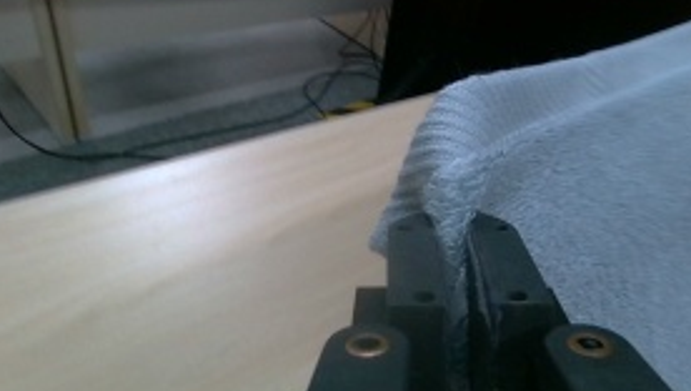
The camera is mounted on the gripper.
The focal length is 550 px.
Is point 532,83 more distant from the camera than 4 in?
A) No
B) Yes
B
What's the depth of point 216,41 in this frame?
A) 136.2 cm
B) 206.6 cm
B
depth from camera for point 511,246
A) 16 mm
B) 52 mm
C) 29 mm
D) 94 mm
D
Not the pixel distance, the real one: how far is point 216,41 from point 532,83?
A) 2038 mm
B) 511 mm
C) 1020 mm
A
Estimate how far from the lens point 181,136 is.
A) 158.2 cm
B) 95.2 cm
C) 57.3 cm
A
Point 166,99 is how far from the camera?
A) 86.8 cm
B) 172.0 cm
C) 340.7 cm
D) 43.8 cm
B
